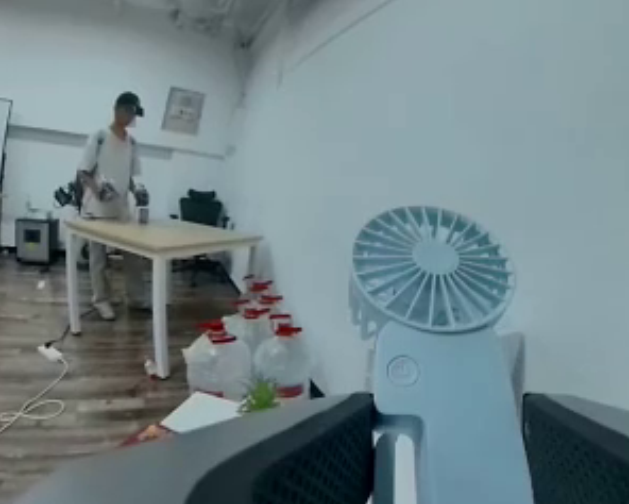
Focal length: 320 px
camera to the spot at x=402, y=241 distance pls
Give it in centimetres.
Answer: Roughly 13.2 cm.
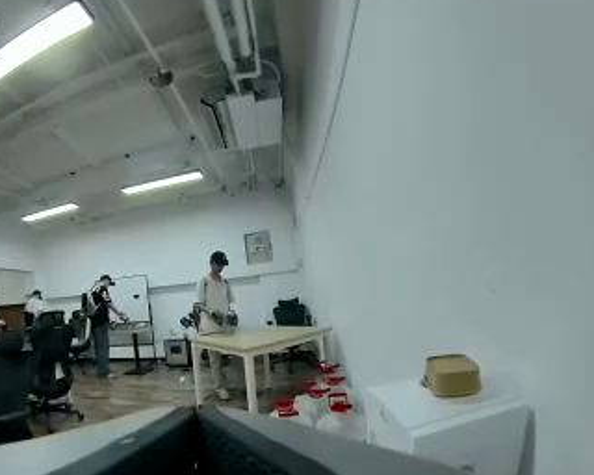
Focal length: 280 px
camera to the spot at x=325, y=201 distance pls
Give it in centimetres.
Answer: Roughly 256.6 cm.
